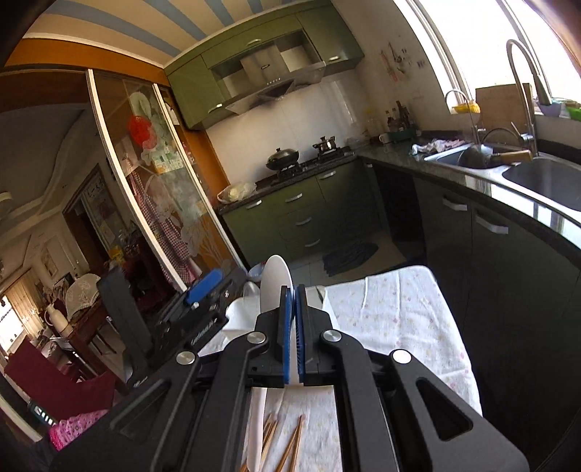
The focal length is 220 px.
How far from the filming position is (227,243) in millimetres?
1899

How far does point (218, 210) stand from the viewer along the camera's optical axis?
1.894m

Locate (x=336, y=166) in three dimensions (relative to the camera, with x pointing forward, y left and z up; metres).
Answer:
(1.693, -0.380, 0.583)

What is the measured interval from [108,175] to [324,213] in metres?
2.986

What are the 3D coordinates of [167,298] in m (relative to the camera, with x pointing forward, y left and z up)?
(1.653, 1.024, -0.492)

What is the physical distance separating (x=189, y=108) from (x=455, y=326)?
2299mm

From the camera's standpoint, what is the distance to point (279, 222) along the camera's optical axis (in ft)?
6.288

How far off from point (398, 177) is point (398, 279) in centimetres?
77.6

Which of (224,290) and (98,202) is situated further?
(98,202)

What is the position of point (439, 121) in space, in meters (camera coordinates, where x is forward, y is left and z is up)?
(1.100, -1.019, 0.804)

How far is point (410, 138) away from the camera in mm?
1415

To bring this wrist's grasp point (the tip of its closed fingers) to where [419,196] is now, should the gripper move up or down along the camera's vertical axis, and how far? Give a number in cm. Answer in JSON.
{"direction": "up", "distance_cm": 22.7}

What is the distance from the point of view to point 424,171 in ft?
2.250

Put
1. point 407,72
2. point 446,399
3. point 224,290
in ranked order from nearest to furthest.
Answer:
point 446,399, point 224,290, point 407,72

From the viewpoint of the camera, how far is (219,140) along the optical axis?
2.157m

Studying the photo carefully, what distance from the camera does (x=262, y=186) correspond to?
2.030 meters

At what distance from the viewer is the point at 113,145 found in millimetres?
902

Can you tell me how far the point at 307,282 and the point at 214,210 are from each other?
3.322 feet

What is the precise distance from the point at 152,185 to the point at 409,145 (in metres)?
1.671

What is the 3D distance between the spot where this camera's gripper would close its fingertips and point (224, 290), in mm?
109

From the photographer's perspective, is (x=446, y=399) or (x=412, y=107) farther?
(x=412, y=107)

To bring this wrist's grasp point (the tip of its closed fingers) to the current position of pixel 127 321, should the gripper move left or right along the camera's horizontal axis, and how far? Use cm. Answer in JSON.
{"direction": "left", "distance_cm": 13.5}

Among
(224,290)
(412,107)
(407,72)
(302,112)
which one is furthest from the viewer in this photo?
(302,112)

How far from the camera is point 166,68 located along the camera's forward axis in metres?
1.456

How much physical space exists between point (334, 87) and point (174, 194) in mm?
1846

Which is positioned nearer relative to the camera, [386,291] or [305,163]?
[386,291]

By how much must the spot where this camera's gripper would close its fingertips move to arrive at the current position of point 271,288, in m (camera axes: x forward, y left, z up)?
(0.005, 0.012, 0.007)
